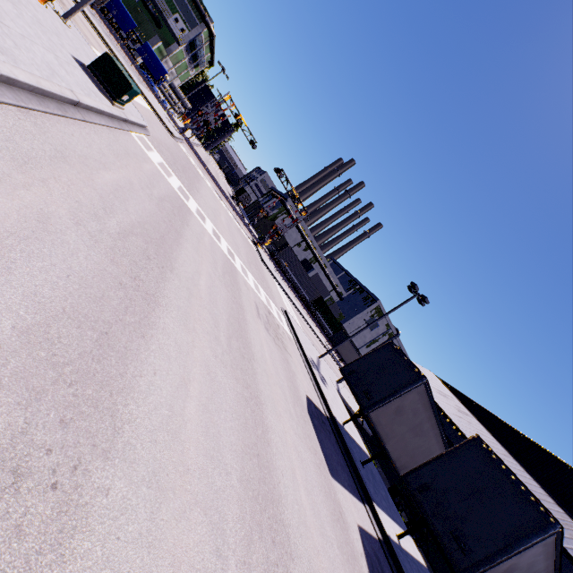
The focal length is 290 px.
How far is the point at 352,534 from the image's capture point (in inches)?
303

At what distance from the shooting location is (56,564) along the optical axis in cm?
208

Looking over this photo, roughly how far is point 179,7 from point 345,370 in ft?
219

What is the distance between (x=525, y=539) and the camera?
711 centimetres

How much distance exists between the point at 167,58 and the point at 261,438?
222ft

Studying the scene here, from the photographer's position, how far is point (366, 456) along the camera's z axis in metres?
15.9

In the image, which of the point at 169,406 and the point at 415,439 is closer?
the point at 169,406

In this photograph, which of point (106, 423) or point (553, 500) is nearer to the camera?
point (106, 423)

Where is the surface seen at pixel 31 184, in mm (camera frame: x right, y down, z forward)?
(-3910, -1560, 4398)

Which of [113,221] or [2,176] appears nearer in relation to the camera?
[2,176]

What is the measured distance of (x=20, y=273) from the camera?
327cm

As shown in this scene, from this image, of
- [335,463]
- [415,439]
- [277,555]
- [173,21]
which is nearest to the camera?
[277,555]

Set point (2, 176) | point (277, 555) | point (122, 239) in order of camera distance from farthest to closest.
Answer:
point (122, 239), point (277, 555), point (2, 176)

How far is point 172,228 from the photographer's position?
31.6ft

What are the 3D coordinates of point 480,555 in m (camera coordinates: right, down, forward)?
(4.89, 6.79, 7.23)

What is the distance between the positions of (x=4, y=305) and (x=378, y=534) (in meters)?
12.1

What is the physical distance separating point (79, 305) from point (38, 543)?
253cm

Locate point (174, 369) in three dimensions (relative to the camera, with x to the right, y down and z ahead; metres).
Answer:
(-1.91, 1.40, 4.86)

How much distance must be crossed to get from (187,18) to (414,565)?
240 feet

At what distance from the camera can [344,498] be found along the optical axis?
350 inches

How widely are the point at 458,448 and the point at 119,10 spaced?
181 feet

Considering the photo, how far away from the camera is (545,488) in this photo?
18312 mm

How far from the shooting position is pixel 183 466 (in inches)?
148
